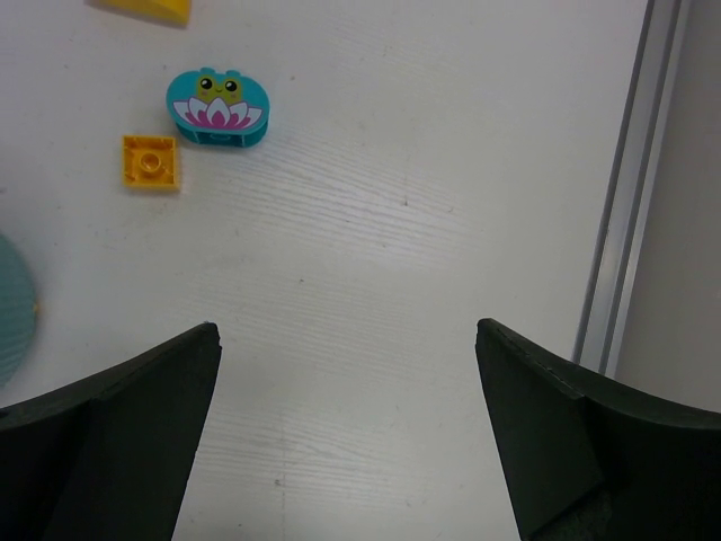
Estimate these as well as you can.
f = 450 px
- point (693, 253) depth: 392 mm
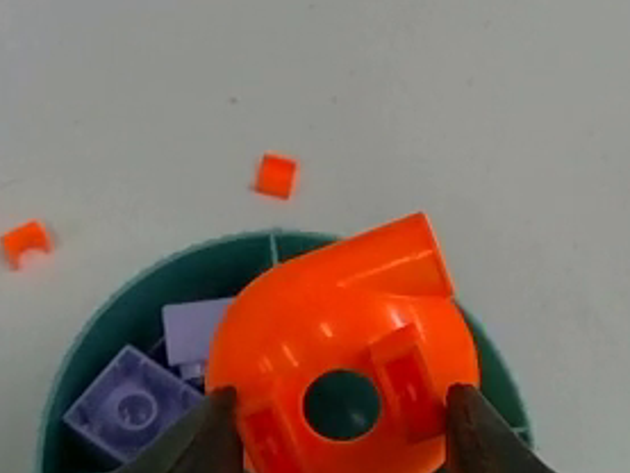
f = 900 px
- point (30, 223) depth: 368 mm
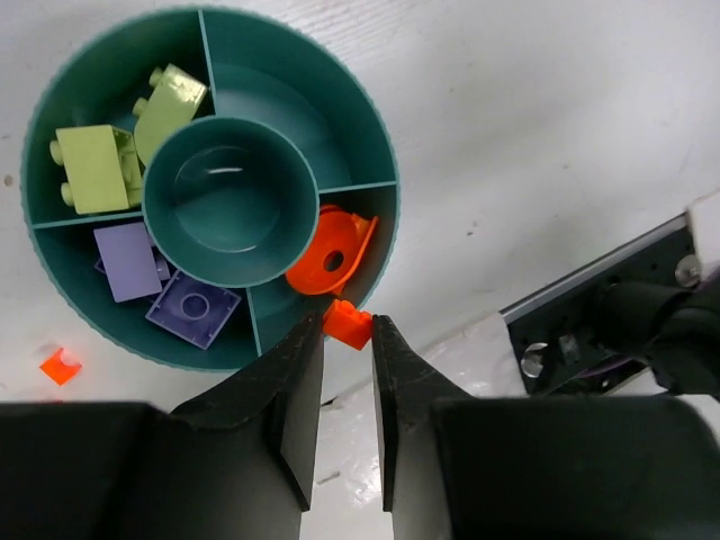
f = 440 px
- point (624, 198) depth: 363 mm
